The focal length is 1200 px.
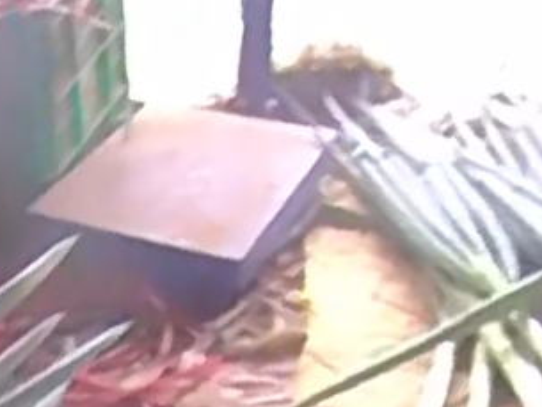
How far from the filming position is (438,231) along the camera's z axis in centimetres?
143.3

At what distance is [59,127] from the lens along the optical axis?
4.890ft

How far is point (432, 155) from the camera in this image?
154.1 cm

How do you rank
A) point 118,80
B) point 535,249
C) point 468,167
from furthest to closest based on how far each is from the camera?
point 118,80 → point 468,167 → point 535,249

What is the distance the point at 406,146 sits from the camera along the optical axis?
1.571 metres

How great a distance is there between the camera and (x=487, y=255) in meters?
1.351

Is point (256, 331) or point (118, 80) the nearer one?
point (256, 331)

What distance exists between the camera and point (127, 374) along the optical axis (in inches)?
49.73

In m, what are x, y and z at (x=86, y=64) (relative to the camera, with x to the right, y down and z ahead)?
(-0.230, -0.173, 1.483)

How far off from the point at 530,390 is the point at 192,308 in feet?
1.238

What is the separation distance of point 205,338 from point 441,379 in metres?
0.268

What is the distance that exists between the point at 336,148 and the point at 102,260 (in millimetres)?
395

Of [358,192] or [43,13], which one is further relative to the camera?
[358,192]

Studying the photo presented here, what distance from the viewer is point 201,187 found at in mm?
1583

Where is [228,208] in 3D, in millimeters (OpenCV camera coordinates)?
(-55, 7, 1539)

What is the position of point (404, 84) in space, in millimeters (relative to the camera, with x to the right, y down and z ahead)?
(204, -184, 1885)

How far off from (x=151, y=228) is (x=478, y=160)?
0.420 metres

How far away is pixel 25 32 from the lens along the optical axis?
1365mm

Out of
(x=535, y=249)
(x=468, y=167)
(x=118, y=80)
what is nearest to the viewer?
(x=535, y=249)

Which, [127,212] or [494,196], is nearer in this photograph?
[494,196]

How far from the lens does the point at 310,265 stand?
1.435 m

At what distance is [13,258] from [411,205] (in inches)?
19.30

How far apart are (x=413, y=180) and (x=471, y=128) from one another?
0.467 feet
